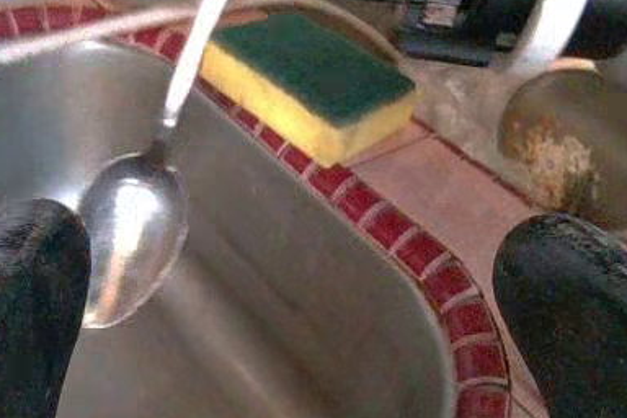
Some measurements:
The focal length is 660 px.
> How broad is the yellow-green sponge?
99mm.
